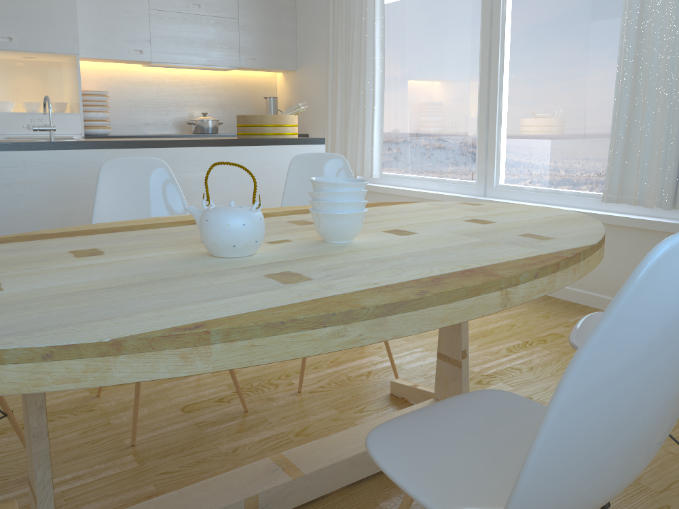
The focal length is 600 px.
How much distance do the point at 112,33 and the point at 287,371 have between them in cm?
345

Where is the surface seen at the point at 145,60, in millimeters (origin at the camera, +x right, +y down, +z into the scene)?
(-1591, -1595, 4846)

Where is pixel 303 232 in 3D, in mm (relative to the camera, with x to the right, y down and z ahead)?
(-101, -62, 1664)

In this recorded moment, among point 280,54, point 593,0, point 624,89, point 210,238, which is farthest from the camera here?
point 280,54

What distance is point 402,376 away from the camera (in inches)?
98.5

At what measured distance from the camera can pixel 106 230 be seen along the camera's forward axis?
5.58 ft

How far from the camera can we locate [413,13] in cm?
443

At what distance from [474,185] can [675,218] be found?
1368 millimetres

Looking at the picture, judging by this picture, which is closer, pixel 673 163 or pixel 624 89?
pixel 673 163

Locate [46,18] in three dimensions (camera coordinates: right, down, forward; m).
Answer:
(-2.10, -1.69, 4.21)

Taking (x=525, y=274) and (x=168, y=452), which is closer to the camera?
(x=525, y=274)

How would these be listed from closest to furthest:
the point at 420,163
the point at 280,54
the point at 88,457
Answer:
the point at 88,457, the point at 420,163, the point at 280,54

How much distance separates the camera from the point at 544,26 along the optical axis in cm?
355

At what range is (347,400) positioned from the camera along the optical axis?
2.29 meters

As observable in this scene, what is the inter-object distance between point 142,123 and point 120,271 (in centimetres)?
446

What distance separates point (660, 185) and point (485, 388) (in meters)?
1.39

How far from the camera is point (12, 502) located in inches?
63.0

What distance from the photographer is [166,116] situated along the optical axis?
541cm

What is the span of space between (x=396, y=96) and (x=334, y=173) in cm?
222

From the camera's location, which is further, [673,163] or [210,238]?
[673,163]

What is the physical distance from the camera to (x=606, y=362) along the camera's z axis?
2.32ft

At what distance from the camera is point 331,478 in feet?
5.58

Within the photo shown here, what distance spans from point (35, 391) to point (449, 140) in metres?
3.82
